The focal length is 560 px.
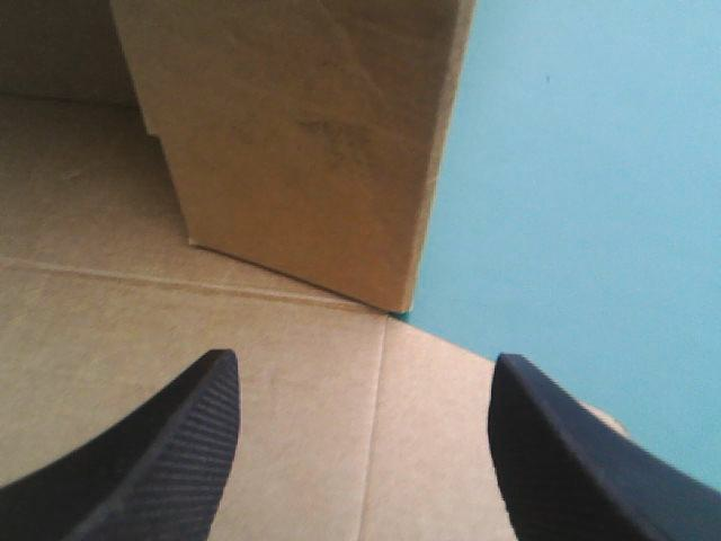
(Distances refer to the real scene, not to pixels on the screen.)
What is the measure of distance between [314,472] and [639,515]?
157mm

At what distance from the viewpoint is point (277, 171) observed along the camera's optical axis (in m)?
0.202

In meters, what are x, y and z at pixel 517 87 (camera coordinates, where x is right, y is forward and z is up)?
(0.089, 0.313, 0.088)

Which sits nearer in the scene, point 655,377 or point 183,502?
point 183,502

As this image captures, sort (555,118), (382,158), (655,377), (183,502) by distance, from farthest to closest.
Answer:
(555,118)
(655,377)
(382,158)
(183,502)

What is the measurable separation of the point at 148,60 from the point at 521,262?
175 mm

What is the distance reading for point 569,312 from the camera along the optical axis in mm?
243

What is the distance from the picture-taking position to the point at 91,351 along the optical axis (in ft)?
0.729

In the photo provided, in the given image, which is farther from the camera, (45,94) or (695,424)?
(45,94)

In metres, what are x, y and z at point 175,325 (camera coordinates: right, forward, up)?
(-0.076, 0.231, -0.033)

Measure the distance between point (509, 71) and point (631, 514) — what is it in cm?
29.0

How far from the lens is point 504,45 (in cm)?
33.0

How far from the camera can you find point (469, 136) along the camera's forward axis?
11.58 inches

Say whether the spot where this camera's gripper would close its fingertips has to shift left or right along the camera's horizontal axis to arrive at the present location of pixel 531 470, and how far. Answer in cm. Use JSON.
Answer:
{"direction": "right", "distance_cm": 2.9}

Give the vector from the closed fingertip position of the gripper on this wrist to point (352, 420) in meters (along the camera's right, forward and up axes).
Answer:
(-0.004, 0.093, -0.036)

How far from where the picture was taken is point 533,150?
11.43 inches

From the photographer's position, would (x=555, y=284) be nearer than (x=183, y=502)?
No

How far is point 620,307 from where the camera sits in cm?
24.6

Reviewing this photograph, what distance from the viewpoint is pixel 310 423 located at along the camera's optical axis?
0.214 m

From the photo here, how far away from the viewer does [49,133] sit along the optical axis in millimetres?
291

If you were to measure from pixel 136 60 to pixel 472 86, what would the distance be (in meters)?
0.189

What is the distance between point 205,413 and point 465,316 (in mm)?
161

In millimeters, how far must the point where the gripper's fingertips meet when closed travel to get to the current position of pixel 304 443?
100

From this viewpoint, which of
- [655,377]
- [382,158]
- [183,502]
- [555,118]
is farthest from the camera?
[555,118]

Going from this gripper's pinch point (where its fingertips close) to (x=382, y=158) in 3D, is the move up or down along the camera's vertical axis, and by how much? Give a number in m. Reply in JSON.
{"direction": "up", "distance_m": 0.060}

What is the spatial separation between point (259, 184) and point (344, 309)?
67 mm

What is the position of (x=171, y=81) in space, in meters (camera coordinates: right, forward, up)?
(-0.063, 0.188, 0.055)
